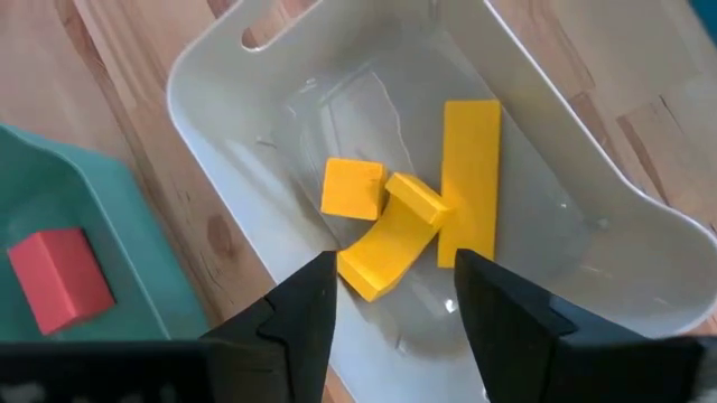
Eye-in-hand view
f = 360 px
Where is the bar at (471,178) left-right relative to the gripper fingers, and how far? 4.6 cm to the right
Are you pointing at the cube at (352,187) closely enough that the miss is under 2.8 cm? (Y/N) Y
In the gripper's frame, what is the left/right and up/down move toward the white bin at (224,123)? 8.2 cm to the left; 2.9 cm up
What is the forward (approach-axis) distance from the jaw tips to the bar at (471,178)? 8.8 cm
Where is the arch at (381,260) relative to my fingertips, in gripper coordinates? 0.1 cm to the left; 4.1 cm down; 7.5 cm forward
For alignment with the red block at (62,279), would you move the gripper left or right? left
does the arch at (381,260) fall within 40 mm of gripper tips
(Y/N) N
